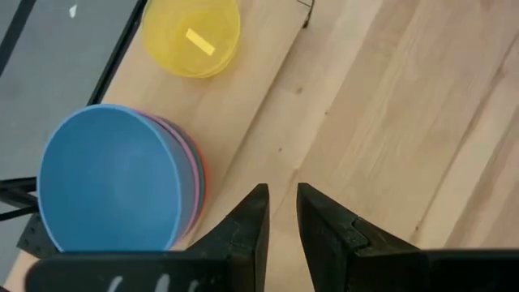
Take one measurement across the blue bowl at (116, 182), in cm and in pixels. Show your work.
Real size ≈ 14.4 cm
Edge pixels: (37, 178), (193, 178)
Size in pixels = 193 − 37 = 156 px
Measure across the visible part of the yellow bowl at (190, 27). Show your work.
Real size ≈ 11.6 cm
Edge pixels: (143, 38), (238, 38)
Size in pixels = 238 − 143 = 95 px
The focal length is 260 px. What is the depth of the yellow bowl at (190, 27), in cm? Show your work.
Depth = focal length × real size / size in pixels = 260 × 11.6 / 95 = 31.7 cm
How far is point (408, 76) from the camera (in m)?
0.379
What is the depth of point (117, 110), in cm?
21.8
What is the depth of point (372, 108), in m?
0.381
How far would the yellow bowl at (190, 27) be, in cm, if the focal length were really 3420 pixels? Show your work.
Depth = focal length × real size / size in pixels = 3420 × 11.6 / 95 = 417.6 cm
